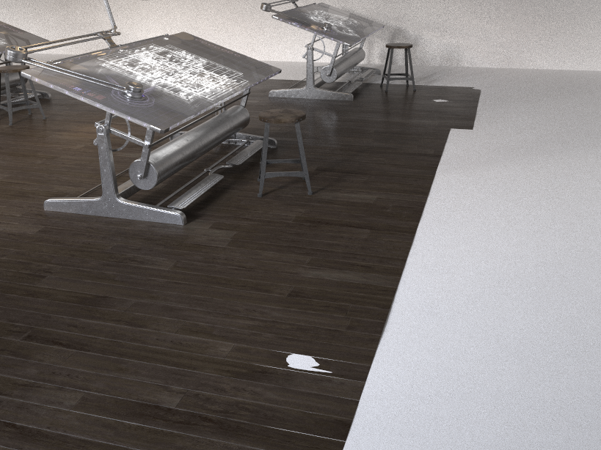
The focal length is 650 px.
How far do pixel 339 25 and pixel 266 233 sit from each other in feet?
14.8

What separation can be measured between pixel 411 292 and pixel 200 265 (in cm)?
109

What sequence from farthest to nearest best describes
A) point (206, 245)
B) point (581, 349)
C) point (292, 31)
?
point (292, 31), point (206, 245), point (581, 349)

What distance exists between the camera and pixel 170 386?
2.44m

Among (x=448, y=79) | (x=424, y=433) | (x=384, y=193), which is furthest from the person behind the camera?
(x=448, y=79)

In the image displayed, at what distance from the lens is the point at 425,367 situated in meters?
2.53

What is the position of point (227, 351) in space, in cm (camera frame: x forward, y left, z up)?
(265, 30, -51)

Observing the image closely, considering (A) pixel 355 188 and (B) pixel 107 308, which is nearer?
(B) pixel 107 308

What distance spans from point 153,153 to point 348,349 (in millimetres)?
2001

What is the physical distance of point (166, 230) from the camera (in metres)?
3.82

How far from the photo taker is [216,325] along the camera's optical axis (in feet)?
9.31

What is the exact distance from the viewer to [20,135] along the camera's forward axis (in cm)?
590

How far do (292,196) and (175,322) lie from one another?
167cm

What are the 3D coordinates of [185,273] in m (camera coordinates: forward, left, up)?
(3.31, 0.58, -0.24)

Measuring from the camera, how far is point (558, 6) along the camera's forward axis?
8.52 m

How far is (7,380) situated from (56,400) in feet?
0.86

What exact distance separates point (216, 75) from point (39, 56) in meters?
7.32

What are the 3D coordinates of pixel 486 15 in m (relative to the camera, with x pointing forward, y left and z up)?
(8.82, -2.55, 2.88)

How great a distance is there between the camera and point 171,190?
176 inches

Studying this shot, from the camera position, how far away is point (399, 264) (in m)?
3.36

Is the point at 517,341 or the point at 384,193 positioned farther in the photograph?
the point at 384,193

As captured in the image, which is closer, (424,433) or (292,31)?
(424,433)

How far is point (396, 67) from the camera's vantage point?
916 centimetres
